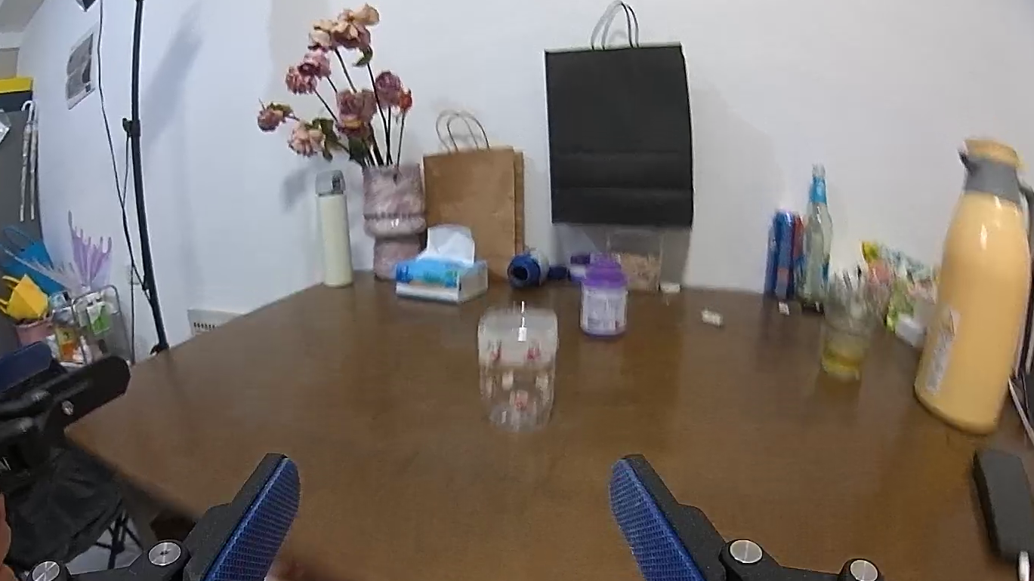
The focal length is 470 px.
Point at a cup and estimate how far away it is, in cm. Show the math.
Location: (519, 370)
Edge pixels: (479, 367), (555, 367)
Size in pixels = 555 - 479 = 76 px
Actual size: about 6.2 cm
Depth = focal length * actual size / size in pixels = 470 * 6.2 / 76 = 38.3 cm
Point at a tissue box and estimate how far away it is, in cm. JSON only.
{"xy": [443, 275], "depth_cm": 77.2}
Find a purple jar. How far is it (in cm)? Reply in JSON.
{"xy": [602, 305], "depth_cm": 57.6}
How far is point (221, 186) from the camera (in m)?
1.222
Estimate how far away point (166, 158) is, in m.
1.285
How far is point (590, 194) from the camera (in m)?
0.757
